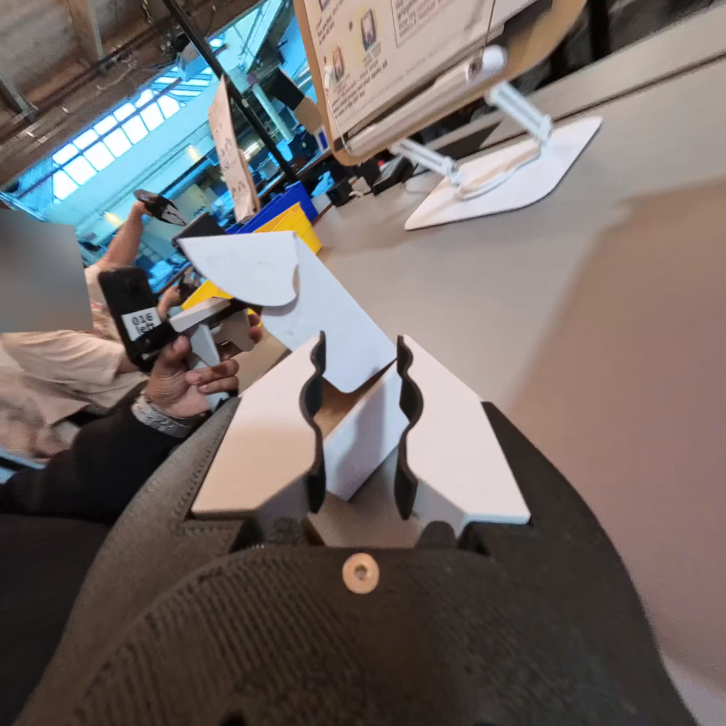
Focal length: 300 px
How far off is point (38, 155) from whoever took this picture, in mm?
4319 millimetres.
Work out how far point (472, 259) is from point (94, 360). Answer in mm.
1185 millimetres.
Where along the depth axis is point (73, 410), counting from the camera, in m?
1.011 metres.
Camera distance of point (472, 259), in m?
0.330 metres.
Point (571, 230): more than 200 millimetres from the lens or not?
Yes.
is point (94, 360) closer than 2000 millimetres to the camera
Yes.
